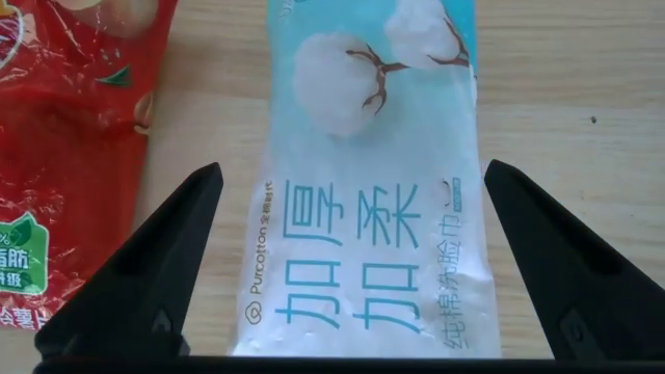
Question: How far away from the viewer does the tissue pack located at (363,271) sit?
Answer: 13cm

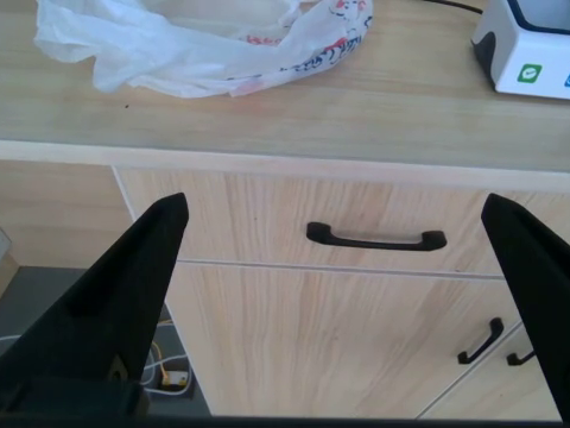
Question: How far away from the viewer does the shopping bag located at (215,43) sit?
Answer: 29cm

